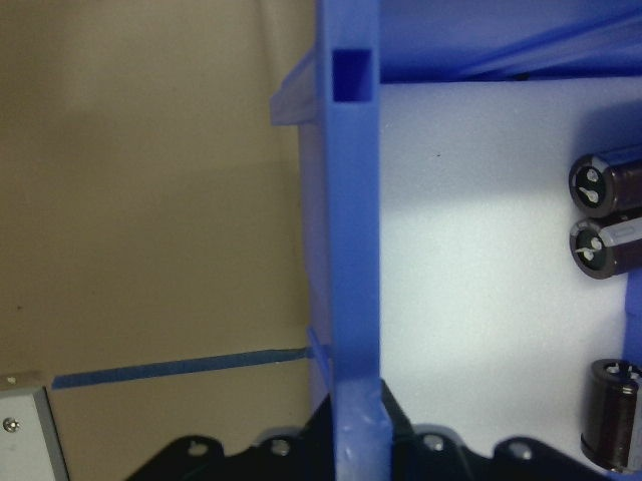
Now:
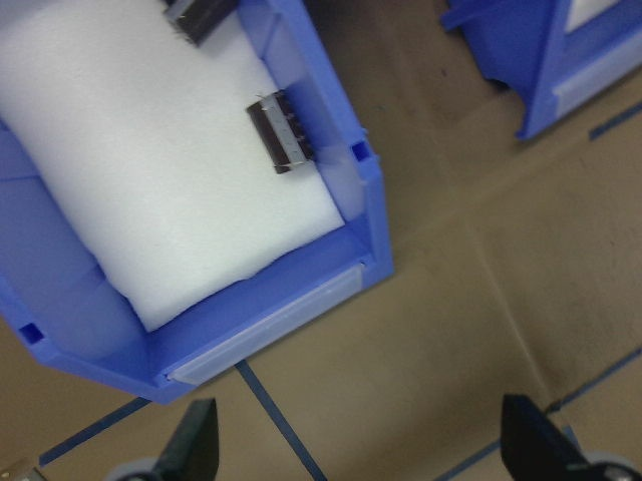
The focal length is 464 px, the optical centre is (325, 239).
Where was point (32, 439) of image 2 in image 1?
[55, 349]
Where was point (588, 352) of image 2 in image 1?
out of view
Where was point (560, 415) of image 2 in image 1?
out of view
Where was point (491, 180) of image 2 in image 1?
out of view
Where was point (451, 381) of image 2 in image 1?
out of view
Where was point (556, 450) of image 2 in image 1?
on the gripper
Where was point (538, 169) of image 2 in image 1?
out of view
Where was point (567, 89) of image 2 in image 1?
out of view
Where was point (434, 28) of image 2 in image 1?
out of view
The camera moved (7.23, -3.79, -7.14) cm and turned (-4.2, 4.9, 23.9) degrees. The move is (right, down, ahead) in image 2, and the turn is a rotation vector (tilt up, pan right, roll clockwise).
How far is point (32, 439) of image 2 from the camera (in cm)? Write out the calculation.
Same point in image 1: (55, 349)
Lens distortion: small
Corrected for the turn = (55, 349) rotated by (4.2, -4.9, -23.9) degrees = (72, 429)
Disparity in x = 72 − 32 = 40 px
Pixels from centre = 72 − 325 = -253 px
Depth = (focal length × move right − pixels from centre × move ahead) ÷ disparity = (464 × 7.23 − (-253) × (-7.14)) ÷ 40 = (3354.72 − 1806.42) ÷ 40 = 1548.3 ÷ 40 = 38.7 cm
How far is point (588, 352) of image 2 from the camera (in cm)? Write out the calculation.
Same point in image 1: out of view, so can't triangulate
Estimated depth ≈ 46.4 cm
